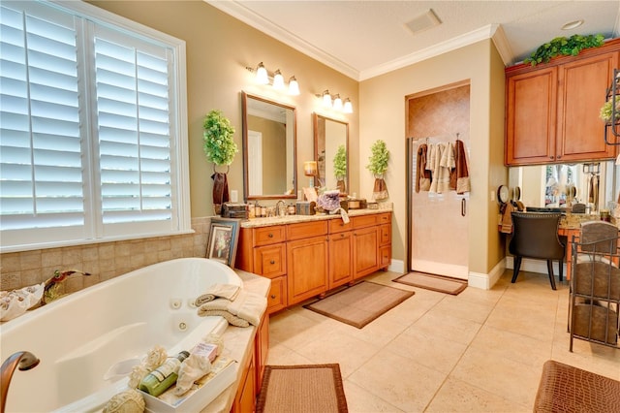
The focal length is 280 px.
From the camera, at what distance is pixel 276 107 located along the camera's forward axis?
125 inches

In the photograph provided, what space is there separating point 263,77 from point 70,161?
182 centimetres

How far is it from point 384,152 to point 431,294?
79.9 inches

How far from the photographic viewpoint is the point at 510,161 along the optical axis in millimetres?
3922

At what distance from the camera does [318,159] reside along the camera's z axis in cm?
368

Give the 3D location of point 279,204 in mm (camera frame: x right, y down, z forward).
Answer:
(-341, -27, 3119)

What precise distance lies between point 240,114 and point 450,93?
3.42m

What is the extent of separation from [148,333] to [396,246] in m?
3.30

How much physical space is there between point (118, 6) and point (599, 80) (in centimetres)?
496

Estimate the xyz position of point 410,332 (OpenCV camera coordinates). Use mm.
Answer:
(865, 1082, 2406)

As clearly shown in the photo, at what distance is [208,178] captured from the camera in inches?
101

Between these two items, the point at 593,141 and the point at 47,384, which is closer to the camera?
the point at 47,384

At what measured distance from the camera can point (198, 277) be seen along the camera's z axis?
7.06 feet

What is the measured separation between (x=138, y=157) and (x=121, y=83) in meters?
0.54

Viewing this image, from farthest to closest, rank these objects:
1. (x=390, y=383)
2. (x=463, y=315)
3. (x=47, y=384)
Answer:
(x=463, y=315), (x=390, y=383), (x=47, y=384)

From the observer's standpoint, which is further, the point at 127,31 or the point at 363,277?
the point at 363,277

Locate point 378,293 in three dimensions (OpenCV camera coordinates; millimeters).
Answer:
(804, 1021, 3285)

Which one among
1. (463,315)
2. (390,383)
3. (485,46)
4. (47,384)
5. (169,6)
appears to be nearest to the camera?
(47,384)

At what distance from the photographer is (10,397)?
3.73 feet

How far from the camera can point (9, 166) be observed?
5.25 feet

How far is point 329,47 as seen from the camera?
3535 millimetres

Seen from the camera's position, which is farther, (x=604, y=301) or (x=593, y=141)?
(x=593, y=141)

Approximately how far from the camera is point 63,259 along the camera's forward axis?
1810 mm
